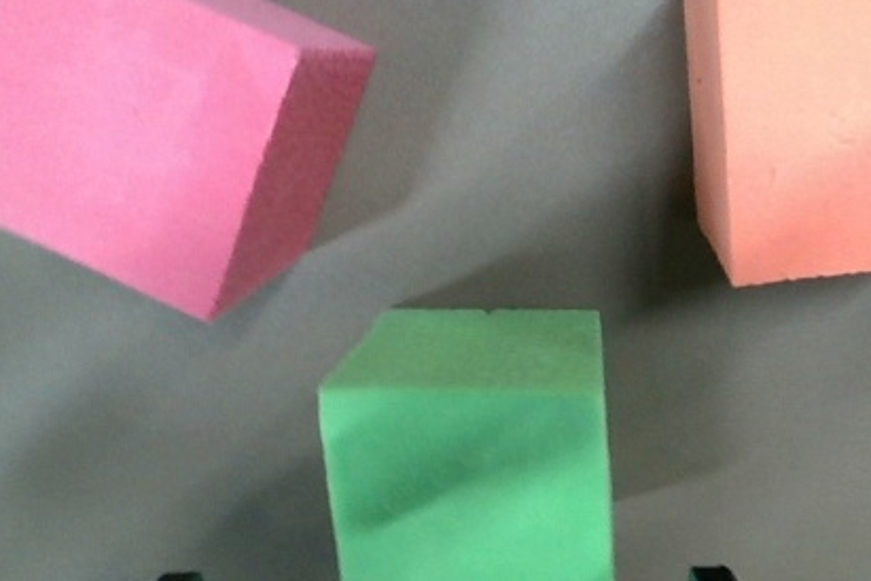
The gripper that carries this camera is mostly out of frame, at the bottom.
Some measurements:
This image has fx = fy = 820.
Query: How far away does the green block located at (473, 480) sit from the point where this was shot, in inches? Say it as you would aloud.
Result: seven inches
